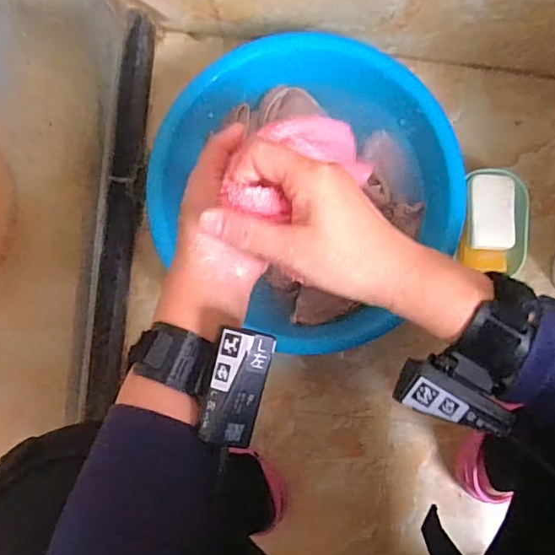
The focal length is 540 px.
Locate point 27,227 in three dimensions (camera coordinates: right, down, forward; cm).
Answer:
(-35.9, -6.7, 81.3)

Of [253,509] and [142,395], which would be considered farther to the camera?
[253,509]

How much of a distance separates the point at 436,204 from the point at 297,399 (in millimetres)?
337

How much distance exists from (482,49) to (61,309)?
2.283ft

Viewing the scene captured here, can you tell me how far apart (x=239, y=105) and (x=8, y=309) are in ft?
1.45

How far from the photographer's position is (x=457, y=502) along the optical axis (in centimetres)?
76.3

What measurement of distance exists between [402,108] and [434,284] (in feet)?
1.47

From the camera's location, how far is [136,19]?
0.75 metres

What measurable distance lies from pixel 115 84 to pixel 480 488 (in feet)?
2.36

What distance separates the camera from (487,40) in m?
0.71

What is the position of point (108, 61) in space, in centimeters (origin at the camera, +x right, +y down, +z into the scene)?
(-21.2, -27.1, 73.0)

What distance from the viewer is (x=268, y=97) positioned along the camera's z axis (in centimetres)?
73.7

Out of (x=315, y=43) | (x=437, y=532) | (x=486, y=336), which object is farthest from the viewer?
(x=315, y=43)

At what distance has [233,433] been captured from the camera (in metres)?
0.30

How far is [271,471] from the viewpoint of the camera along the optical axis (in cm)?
71.4

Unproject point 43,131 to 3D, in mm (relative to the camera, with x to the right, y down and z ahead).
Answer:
(-330, -203, 812)

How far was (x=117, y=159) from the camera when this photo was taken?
2.467 ft

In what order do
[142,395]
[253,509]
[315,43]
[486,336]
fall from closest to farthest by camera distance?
[486,336], [142,395], [253,509], [315,43]

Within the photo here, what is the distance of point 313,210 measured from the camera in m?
0.30

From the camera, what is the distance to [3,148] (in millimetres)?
803

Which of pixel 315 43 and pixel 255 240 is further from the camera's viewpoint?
pixel 315 43

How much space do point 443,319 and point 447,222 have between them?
0.40m

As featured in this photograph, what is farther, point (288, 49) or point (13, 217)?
point (13, 217)
